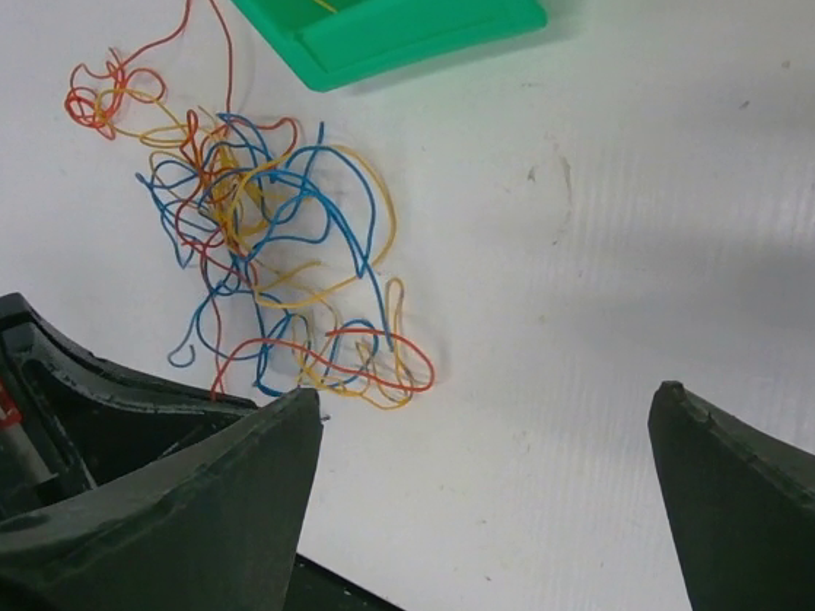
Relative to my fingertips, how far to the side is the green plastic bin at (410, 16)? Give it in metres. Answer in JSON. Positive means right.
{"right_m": -0.028}
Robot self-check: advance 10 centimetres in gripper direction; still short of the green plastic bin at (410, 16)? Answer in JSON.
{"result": true}
